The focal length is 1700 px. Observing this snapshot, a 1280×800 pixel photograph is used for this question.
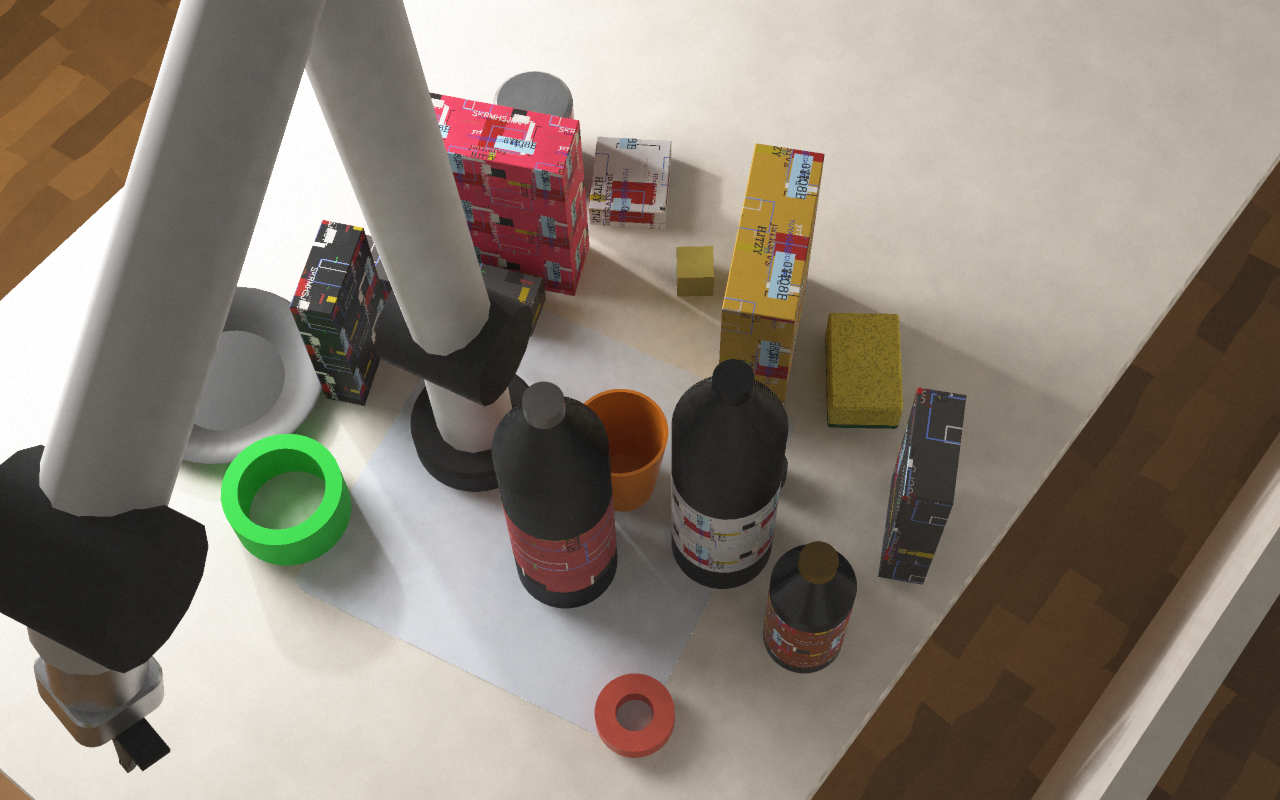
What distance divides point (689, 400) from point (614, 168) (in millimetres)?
433

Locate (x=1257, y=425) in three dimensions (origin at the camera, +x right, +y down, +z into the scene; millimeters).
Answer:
(904, 37, 2487)

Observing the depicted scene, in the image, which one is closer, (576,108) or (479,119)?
(479,119)

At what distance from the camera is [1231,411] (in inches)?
98.33

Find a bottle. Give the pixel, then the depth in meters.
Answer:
(808,607), 1.312 meters

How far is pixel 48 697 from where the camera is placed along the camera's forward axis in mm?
990

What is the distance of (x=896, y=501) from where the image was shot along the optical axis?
1.381 metres

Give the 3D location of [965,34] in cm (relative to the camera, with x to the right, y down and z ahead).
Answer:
(33.1, -37.2, 172.8)

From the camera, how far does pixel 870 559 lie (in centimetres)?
147.5

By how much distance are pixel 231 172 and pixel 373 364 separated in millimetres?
708

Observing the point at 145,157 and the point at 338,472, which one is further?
the point at 338,472

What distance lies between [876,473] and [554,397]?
0.417 m

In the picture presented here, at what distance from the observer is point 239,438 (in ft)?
5.005

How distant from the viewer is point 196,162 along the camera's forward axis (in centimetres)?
83.9

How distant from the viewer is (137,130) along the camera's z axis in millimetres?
2756

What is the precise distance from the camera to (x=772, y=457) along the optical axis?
1.259 meters

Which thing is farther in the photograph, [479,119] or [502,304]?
[479,119]

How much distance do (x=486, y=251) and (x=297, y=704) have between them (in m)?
0.440
